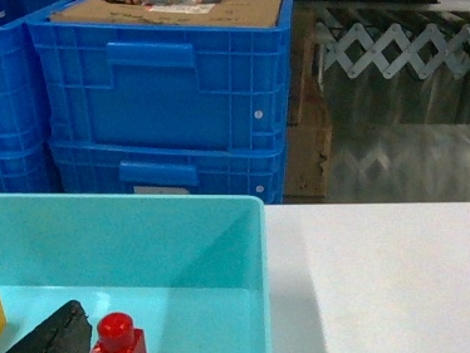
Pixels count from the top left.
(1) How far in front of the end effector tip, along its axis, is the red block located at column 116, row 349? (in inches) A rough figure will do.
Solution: 7 in.
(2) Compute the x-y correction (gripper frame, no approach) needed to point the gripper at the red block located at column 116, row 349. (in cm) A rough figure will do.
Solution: 11 cm left, 22 cm down.
